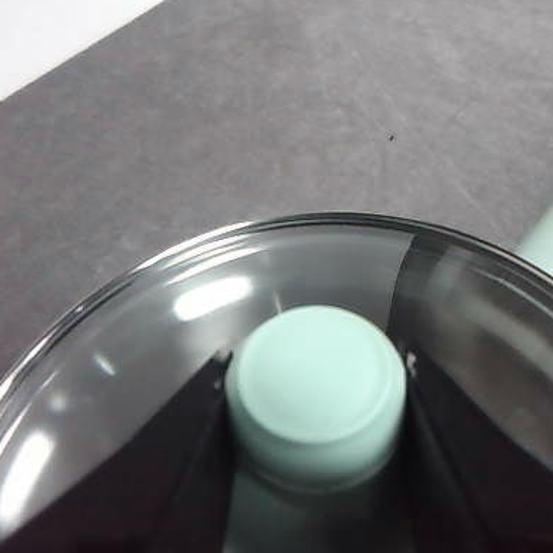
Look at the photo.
Work out how far the lid seen at (552, 373) is from the mint-green knob seen at (316, 375). Answer in m.
Answer: Around 0.089 meters, point to point.
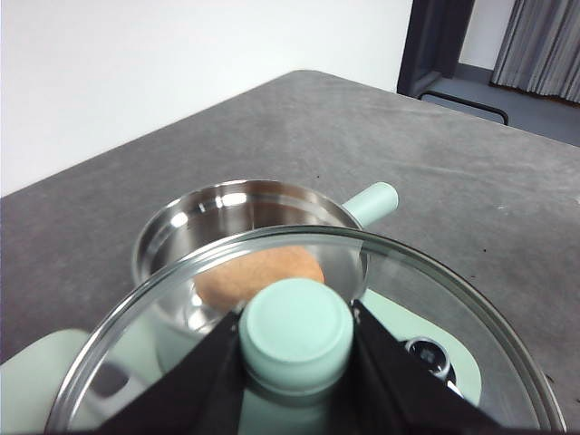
Work out how far the mint-green knob seen at (296, 322) is from the lid seen at (430, 308). Answer in m.
Answer: Around 0.090 meters, point to point.
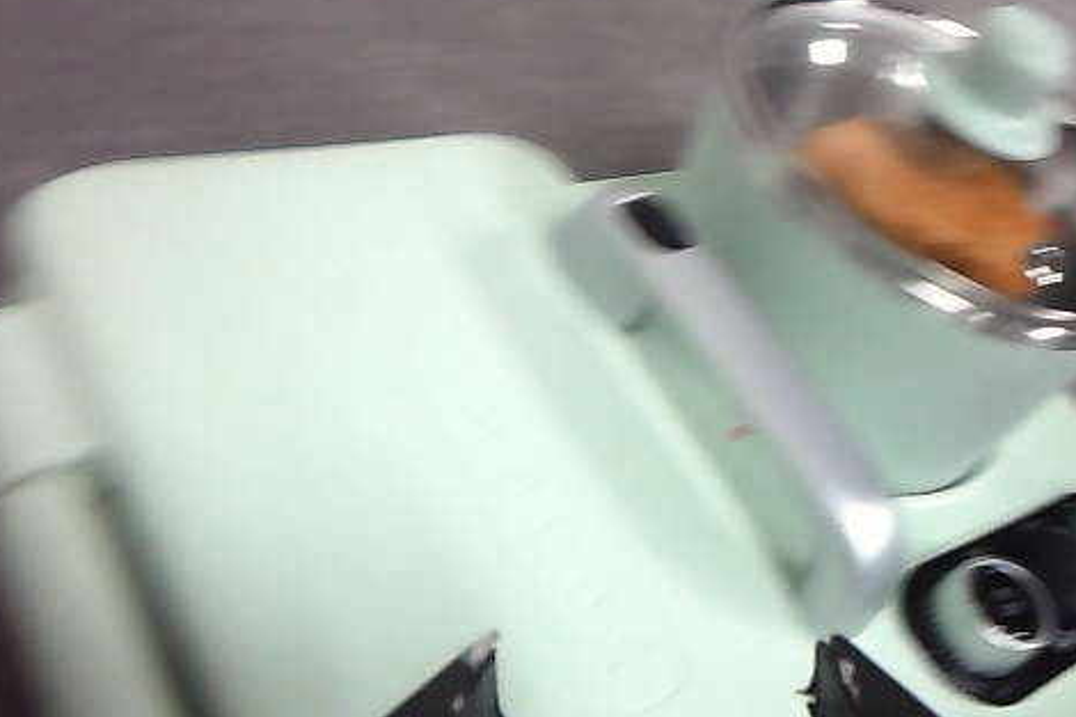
Work out how far the mint-green knob seen at (992, 90) is from the lid seen at (818, 58). Answer in m.
Answer: Around 0.081 meters, point to point.
